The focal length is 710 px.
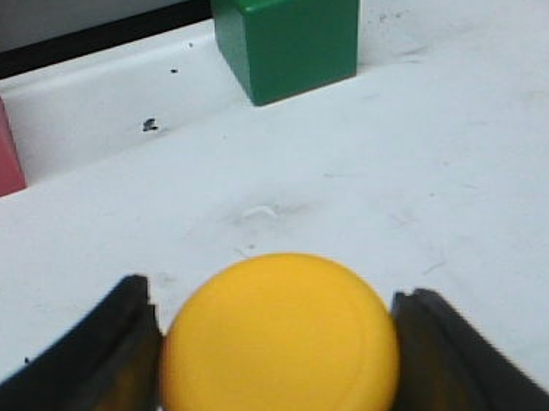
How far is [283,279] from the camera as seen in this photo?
11.7 cm

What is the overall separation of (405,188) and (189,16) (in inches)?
5.84

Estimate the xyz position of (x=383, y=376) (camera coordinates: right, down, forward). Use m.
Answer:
(0.016, 0.025, 0.107)

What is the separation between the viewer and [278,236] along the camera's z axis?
0.26 m

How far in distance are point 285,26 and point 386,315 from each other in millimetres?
184

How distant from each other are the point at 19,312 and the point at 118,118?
0.10m

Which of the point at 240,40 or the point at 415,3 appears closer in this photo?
the point at 240,40

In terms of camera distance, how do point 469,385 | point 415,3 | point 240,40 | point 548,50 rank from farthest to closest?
point 415,3 > point 548,50 > point 240,40 > point 469,385

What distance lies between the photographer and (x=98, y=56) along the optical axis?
0.33m

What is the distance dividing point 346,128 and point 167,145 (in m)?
0.07

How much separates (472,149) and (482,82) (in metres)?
0.04

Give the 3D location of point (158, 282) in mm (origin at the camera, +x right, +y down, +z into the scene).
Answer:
(-39, 26, 246)

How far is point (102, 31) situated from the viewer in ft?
1.10

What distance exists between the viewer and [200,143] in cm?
28.9

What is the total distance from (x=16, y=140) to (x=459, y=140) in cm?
17.9

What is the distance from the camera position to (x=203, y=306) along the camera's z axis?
0.12m

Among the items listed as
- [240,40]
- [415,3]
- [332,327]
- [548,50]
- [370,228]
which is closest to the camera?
[332,327]

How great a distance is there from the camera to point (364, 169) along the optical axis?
0.27 meters

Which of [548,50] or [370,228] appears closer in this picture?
[370,228]

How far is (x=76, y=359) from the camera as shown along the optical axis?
0.09 m

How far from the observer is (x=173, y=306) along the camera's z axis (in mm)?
239

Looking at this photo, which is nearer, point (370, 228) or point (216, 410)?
point (216, 410)

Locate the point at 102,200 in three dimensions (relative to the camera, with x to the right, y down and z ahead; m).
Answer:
(-0.065, -0.002, 0.271)
